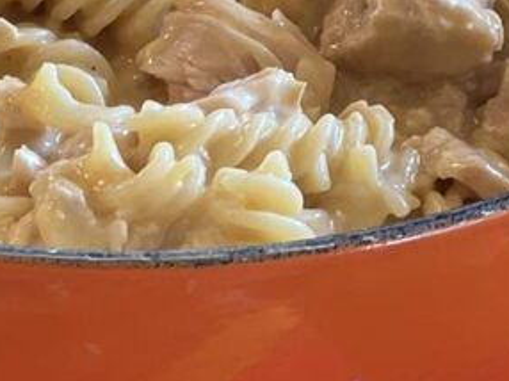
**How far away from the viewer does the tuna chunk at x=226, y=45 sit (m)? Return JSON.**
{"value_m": 0.769}

